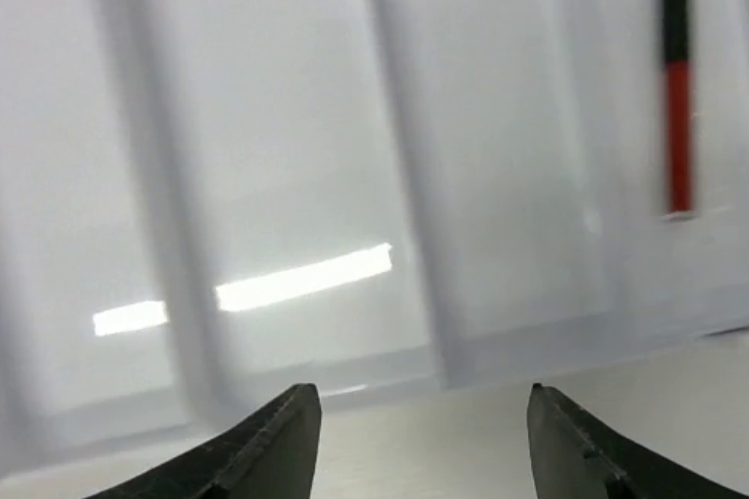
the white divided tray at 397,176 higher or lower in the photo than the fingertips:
higher
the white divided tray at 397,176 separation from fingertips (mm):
139
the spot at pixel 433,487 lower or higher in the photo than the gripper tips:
lower
